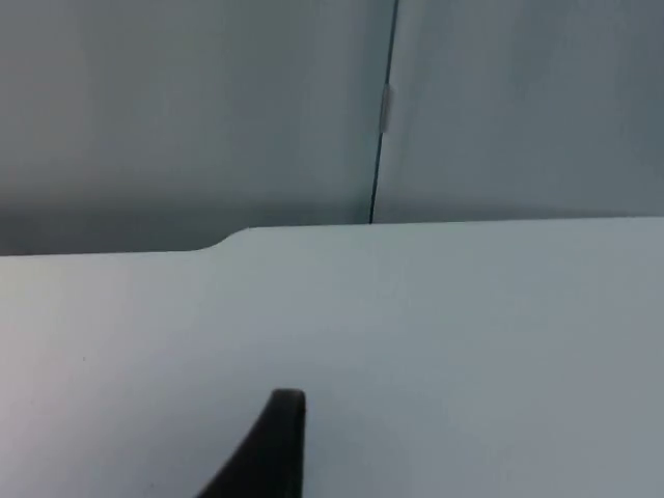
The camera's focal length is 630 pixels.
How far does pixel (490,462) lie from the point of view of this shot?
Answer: Its depth is about 18.6 in.
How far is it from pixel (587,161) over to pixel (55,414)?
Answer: Straight line: 21.2 in.
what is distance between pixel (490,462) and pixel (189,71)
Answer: Looks like 15.9 in.
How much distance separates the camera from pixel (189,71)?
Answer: It's 21.6 in away.
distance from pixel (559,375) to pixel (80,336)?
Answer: My estimate is 15.9 in.
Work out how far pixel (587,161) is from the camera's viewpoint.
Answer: About 25.2 in from the camera.
